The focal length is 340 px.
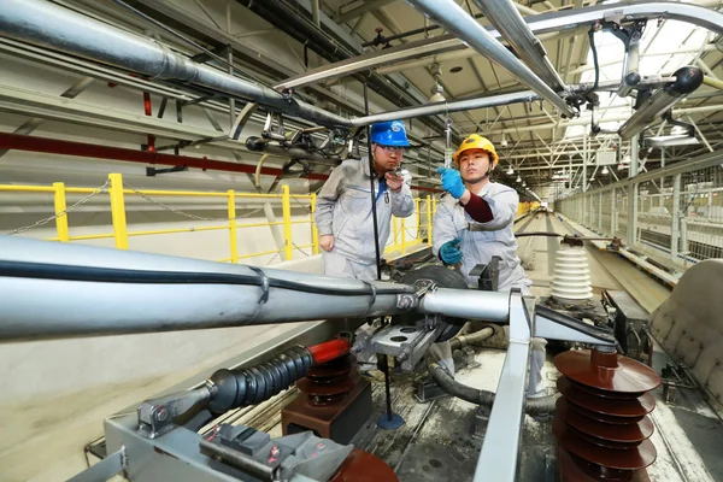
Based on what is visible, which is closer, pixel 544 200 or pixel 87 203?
pixel 87 203

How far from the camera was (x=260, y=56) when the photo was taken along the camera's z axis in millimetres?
3113

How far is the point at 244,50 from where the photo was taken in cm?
292

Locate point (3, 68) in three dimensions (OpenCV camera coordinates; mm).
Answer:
(-2742, -1323, 2588)

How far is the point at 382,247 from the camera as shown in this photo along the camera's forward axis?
2.17m

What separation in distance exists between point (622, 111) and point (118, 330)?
9773 millimetres

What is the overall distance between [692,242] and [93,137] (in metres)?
6.04

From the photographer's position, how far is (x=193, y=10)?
3.16 meters

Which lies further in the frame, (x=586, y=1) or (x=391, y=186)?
(x=586, y=1)

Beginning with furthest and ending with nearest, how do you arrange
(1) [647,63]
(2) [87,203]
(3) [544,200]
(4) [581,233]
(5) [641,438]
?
(3) [544,200] > (4) [581,233] > (1) [647,63] > (2) [87,203] > (5) [641,438]

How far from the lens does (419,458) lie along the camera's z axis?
1.42 m

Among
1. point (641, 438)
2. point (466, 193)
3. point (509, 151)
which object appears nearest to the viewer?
point (641, 438)

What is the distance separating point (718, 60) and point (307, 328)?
26.4 ft

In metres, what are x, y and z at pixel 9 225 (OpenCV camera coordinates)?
(-2.91, -0.12, 2.79)

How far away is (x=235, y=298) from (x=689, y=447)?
1947mm

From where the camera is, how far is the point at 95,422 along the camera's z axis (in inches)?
71.2

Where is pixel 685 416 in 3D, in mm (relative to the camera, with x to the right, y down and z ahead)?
(1517, 822, 1587)

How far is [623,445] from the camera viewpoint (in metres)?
1.06

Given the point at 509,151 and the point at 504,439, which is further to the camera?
the point at 509,151

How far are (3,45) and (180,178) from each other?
2250 mm

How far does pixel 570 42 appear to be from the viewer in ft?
14.5

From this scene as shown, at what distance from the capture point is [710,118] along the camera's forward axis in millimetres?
8719

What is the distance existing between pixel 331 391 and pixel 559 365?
847 millimetres
